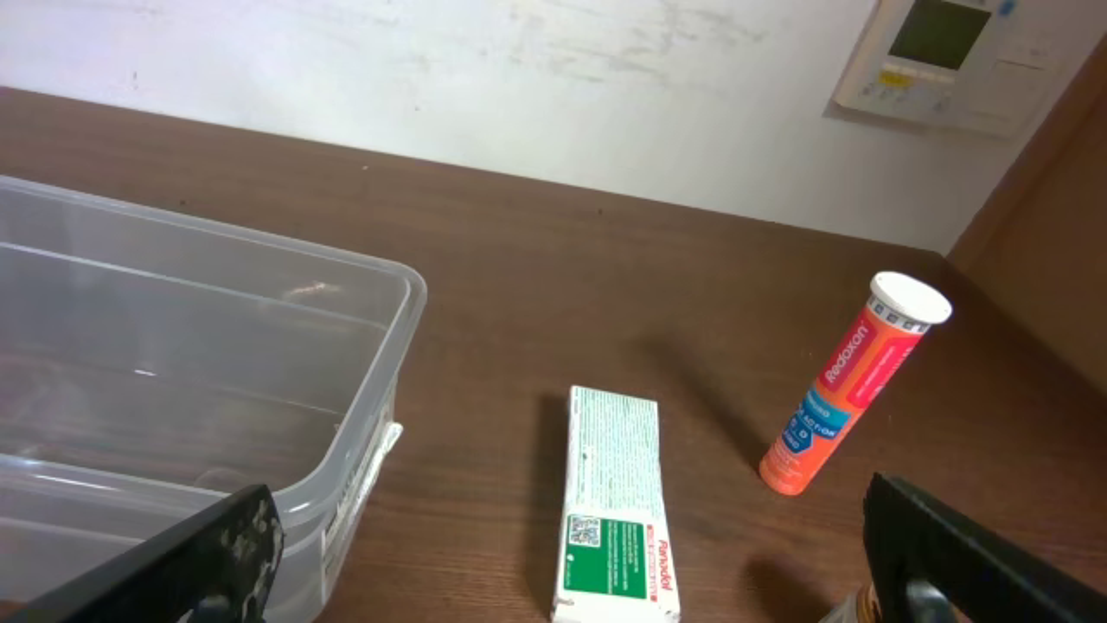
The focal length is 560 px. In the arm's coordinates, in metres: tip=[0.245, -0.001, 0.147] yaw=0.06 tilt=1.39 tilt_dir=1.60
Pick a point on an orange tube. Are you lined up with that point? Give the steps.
Orange tube: pixel (905, 308)
Going straight down, the gripper lands: below the image
Offset right in the image: about 0.162 m
Offset up in the image: about 0.143 m
Image right, in the arm's axes = (cos(yaw), sin(yaw)) = (cos(0.06), sin(0.06)) = (0.998, 0.060)
Image up, in the arm's axes = (-sin(yaw), cos(yaw)) = (-0.060, 0.998)
Move = offset right * image right + offset up * image up = 0.162 * (0.998, 0.060) + 0.143 * (-0.060, 0.998) = (0.153, 0.152) m
New position = tip + move = (0.245, -0.001) + (0.153, 0.152) = (0.398, 0.151) m
Length of the move = sqrt(0.153^2 + 0.152^2) = 0.216 m
Lined up (within 0.02 m)? 0.216 >= 0.02, so no
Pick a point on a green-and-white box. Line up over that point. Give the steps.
Green-and-white box: pixel (616, 577)
Going straight down, the gripper lands: below the image
Offset right in the image: about 0.055 m
Offset up in the image: about 0.067 m
Image right, in the arm's axes = (cos(yaw), sin(yaw)) = (cos(0.06), sin(0.06)) = (0.998, 0.060)
Image up, in the arm's axes = (-sin(yaw), cos(yaw)) = (-0.060, 0.998)
Move = offset right * image right + offset up * image up = 0.055 * (0.998, 0.060) + 0.067 * (-0.060, 0.998) = (0.051, 0.070) m
New position = tip + move = (0.245, -0.001) + (0.051, 0.070) = (0.296, 0.069) m
Length of the move = sqrt(0.051^2 + 0.070^2) = 0.087 m
Lined up before moving (within 0.02 m)? 0.087 >= 0.02, so no
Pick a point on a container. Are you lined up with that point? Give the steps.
Container: pixel (204, 338)
Going straight down, the gripper lands: below the image
Offset right in the image: about -0.149 m
Offset up in the image: about 0.156 m
Image right, in the arm's axes = (cos(yaw), sin(yaw)) = (cos(0.06), sin(0.06)) = (0.998, 0.060)
Image up, in the arm's axes = (-sin(yaw), cos(yaw)) = (-0.060, 0.998)
Move = offset right * image right + offset up * image up = -0.149 * (0.998, 0.060) + 0.156 * (-0.060, 0.998) = (-0.158, 0.147) m
New position = tip + move = (0.245, -0.001) + (-0.158, 0.147) = (0.087, 0.146) m
Length of the move = sqrt((-0.158)^2 + 0.147^2) = 0.216 m
Lined up (within 0.02 m)? 0.216 >= 0.02, so no
